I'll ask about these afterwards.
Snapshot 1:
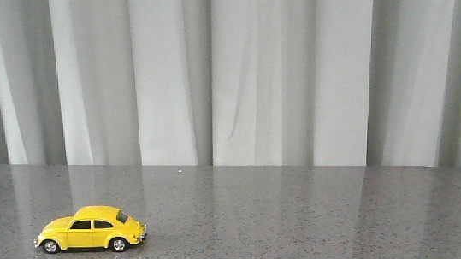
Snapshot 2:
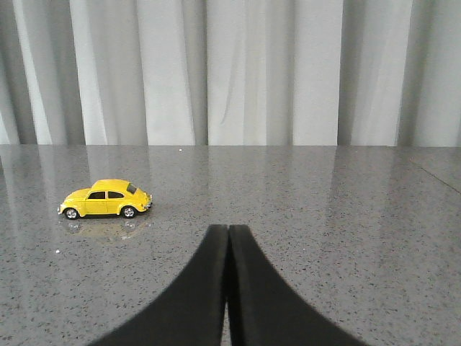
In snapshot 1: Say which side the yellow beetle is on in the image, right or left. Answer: left
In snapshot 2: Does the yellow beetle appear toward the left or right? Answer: left
